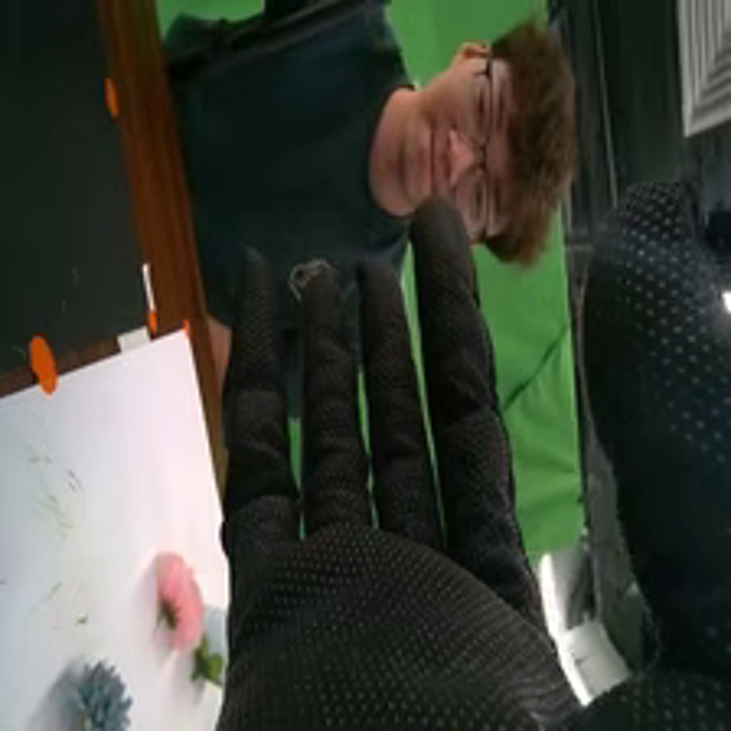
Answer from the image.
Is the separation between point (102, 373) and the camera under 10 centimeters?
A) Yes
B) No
B)
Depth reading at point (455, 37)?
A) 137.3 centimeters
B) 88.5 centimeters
A)
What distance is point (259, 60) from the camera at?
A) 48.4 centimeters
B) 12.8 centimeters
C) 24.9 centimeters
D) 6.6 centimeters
A)
